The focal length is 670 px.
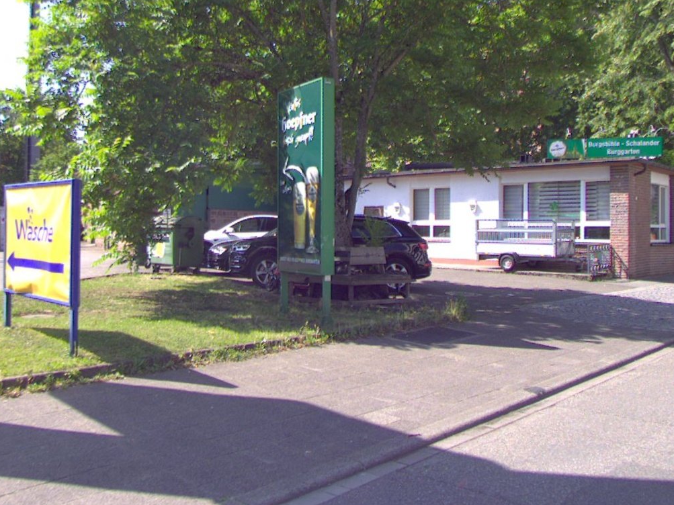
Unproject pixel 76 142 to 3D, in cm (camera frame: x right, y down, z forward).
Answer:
(-359, -146, 877)

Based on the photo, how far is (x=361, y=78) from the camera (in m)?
12.2

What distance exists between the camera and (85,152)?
841 centimetres

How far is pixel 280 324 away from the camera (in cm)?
872

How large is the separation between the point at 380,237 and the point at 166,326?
17.2ft

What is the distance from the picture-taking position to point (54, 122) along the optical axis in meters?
9.17

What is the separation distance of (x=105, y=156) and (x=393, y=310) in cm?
500

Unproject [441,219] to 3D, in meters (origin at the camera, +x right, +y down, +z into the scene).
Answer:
(3.67, -1.16, 24.65)

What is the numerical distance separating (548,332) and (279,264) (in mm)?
3887

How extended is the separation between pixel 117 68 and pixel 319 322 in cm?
448

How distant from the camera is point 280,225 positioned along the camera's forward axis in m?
9.98

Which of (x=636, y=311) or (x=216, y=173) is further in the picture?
(x=216, y=173)

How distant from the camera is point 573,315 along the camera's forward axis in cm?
1189

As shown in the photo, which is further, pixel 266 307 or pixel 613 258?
pixel 613 258

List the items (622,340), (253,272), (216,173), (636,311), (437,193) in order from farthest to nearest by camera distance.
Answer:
(437,193) > (216,173) > (253,272) > (636,311) > (622,340)

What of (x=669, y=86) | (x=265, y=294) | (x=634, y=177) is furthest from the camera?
(x=669, y=86)

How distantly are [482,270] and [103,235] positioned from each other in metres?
14.0

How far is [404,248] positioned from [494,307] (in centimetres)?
286

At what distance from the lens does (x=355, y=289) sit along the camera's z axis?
446 inches

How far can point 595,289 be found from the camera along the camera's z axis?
16.7 metres

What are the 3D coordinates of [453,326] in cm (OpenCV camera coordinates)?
(164, 102, 993)

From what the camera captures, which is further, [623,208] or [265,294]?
[623,208]

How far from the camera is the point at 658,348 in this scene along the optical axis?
930 cm
